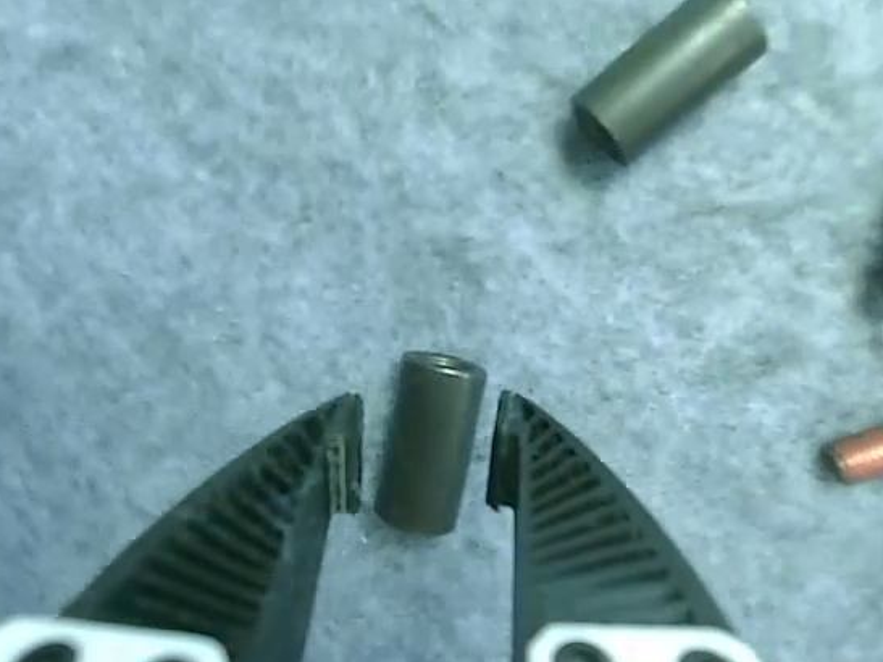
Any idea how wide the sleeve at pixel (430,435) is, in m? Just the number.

0.017

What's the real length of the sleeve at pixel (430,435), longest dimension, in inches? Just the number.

1.4

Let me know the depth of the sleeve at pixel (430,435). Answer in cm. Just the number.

14.6

